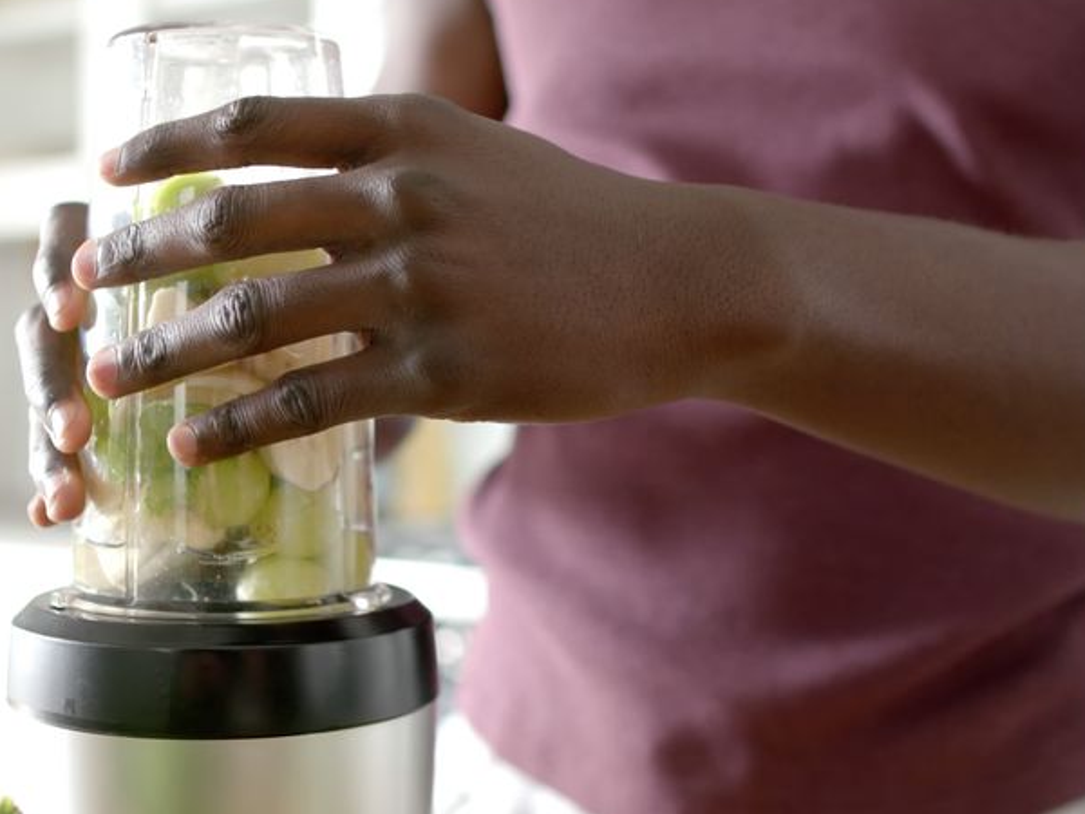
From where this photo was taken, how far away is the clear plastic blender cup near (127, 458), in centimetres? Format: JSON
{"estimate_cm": 61}
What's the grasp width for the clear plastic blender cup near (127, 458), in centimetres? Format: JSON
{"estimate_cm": 8}
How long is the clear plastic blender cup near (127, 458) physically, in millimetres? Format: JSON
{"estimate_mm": 165}
